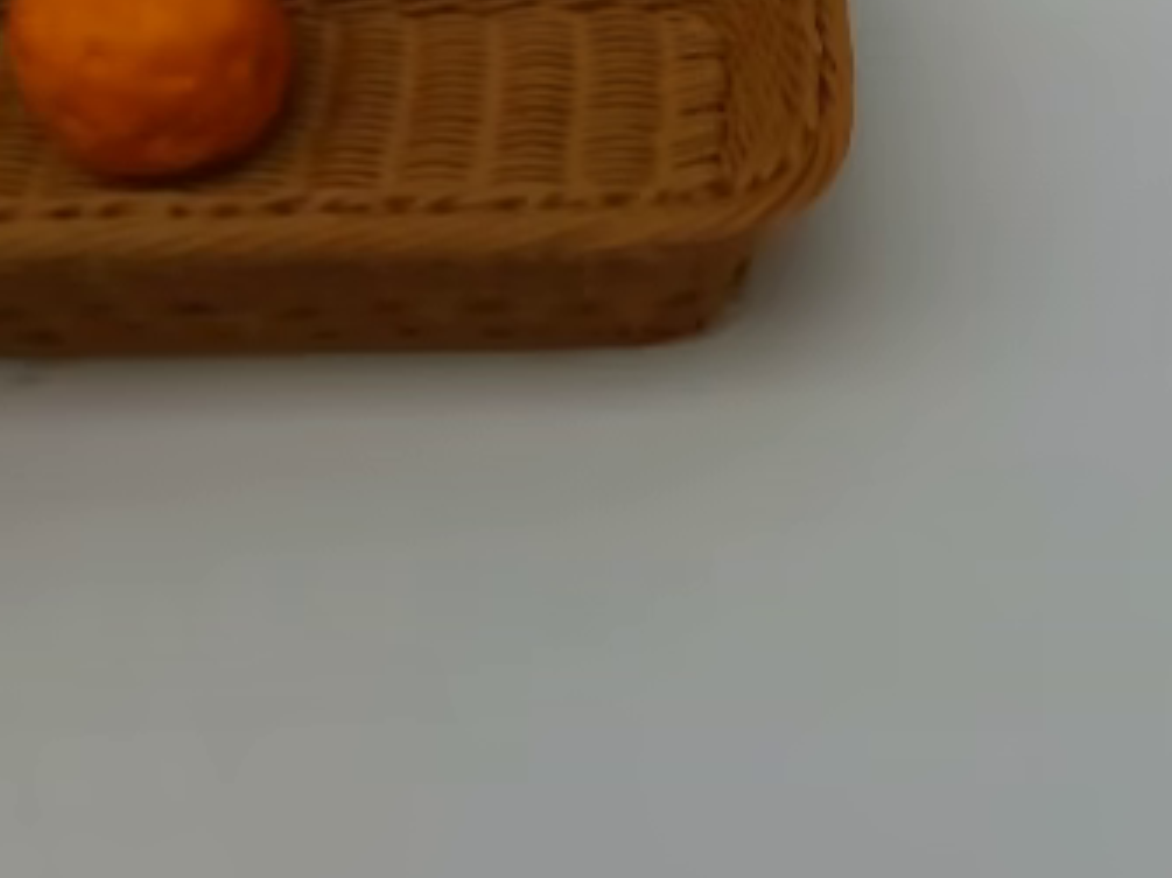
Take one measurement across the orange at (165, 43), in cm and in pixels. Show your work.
Real size ≈ 7.3 cm
Endpoints: (8, 43), (288, 43)
Apparent size = 288 − 8 = 280 px
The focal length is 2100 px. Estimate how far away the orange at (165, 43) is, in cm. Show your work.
Distance from the camera = focal length × real size / apparent size = 2100 × 7.3 / 280 = 54.8 cm
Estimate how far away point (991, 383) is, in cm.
54.2
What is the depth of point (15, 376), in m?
0.56
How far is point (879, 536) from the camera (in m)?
0.51
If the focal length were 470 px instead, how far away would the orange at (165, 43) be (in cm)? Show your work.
Distance from the camera = focal length × real size / apparent size = 470 × 7.3 / 280 = 12.3 cm
